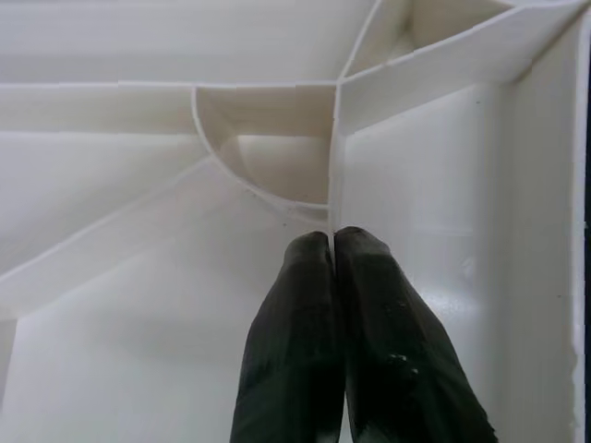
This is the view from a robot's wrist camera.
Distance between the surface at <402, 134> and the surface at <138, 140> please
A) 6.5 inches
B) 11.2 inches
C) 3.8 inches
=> C) 3.8 inches
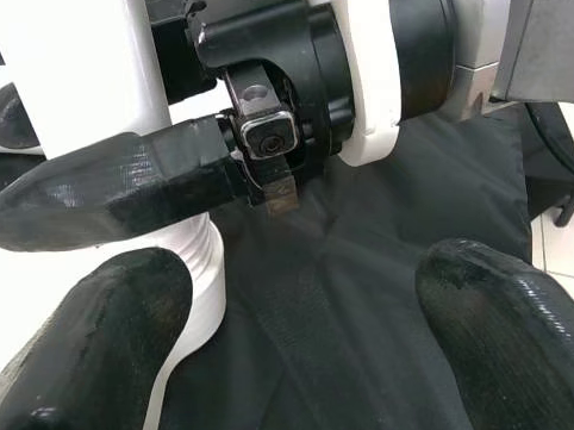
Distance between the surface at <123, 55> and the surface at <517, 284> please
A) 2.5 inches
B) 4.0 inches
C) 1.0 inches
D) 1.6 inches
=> B) 4.0 inches
